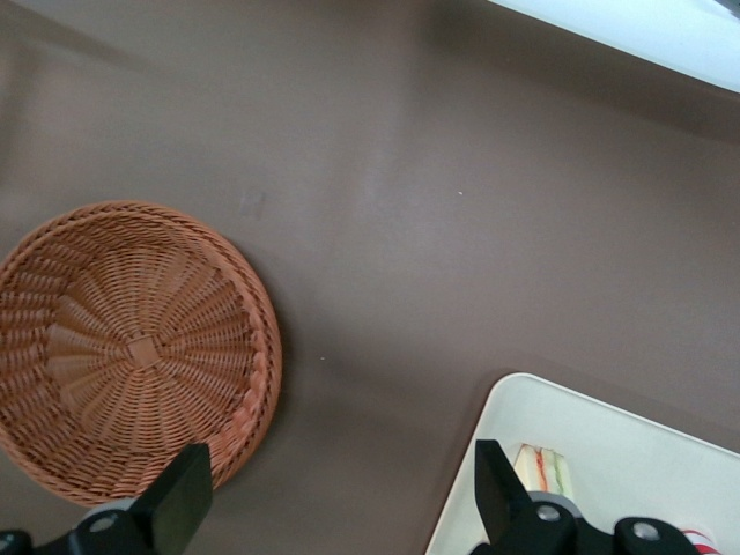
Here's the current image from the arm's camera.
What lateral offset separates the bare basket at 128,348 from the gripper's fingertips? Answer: Best guess: 23.8 centimeters to the left.
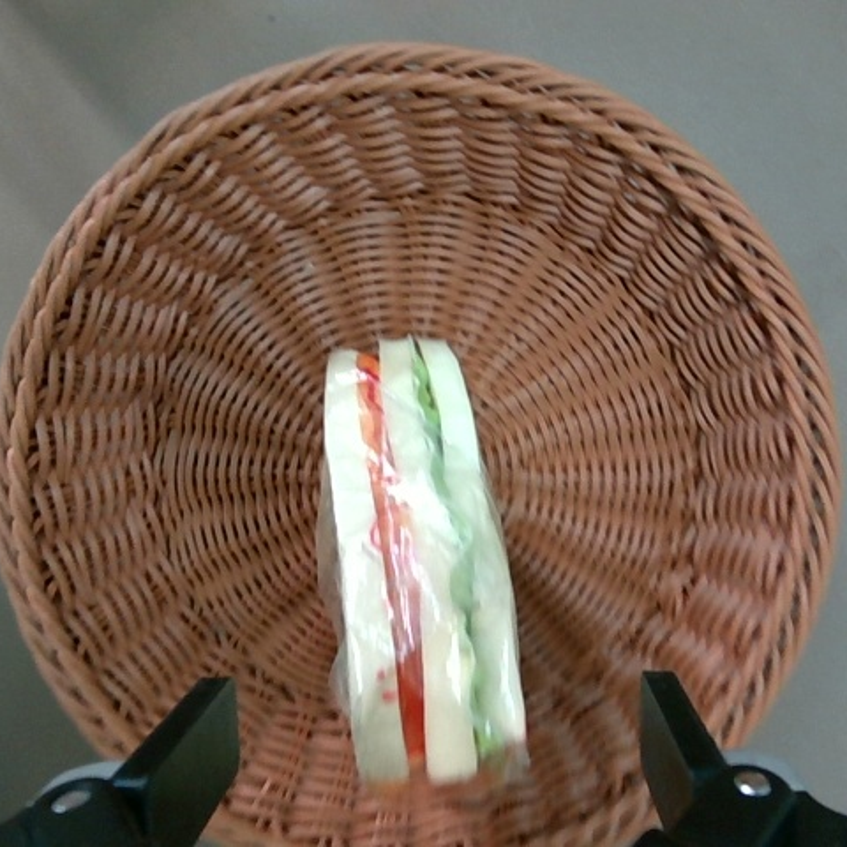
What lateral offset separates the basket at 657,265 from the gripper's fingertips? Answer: Best guess: 7.7 centimeters to the right.
